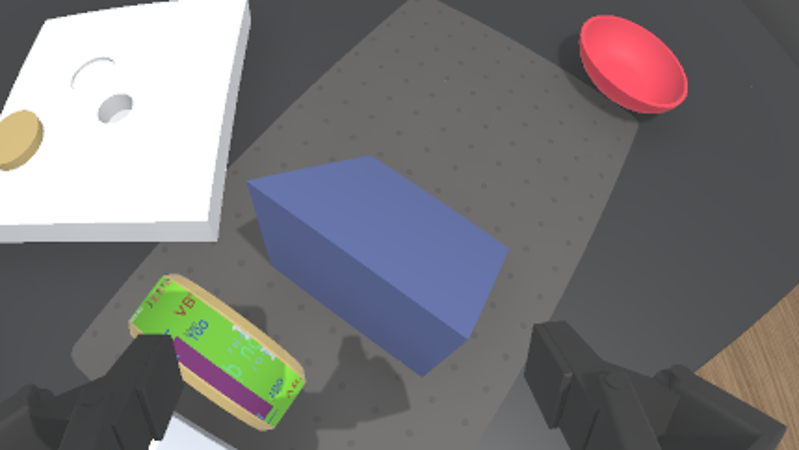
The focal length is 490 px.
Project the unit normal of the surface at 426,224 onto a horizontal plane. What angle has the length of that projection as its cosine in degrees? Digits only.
46
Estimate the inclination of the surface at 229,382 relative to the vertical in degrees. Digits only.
58
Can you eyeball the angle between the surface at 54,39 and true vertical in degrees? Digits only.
90
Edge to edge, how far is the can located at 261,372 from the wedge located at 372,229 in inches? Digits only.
1.6
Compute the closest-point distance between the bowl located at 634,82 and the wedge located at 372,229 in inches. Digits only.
6.3
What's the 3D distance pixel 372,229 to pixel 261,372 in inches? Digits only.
3.1
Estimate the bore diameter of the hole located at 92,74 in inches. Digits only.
1.4
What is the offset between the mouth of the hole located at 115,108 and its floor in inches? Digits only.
0.7
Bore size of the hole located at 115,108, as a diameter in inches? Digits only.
1.1
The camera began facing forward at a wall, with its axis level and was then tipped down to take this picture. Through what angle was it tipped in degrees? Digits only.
63
